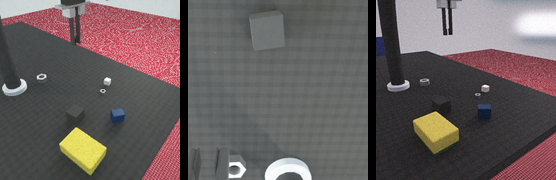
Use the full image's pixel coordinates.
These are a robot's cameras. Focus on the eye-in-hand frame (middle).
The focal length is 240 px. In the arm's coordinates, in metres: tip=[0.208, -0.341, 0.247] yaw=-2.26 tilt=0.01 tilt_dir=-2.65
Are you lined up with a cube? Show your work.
Cube: at (267, 30)
Spot straight below the gripper: (224, 54)
Offset right in the picture ≈ 0.061 m
Offset up in the picture ≈ 0.045 m
Picture right, in the arm's axes = (cos(yaw), sin(yaw)) = (cos(-2.26), sin(-2.26)) = (-0.636, -0.772)
Picture up, in the arm's axes = (-sin(yaw), cos(yaw)) = (0.772, -0.636)
Move = offset right × picture right + offset up × picture up = 0.061 × (-0.636, -0.772) + 0.045 × (0.772, -0.636) = (-0.004, -0.076) m
Target = tip + move = (0.208, -0.341) + (-0.004, -0.076) = (0.204, -0.417) m
Length of the move = √((-0.004)² + (-0.076)²) = 0.076 m
Lined up (within 0.02 m)? 0.076 ≥ 0.02, so no
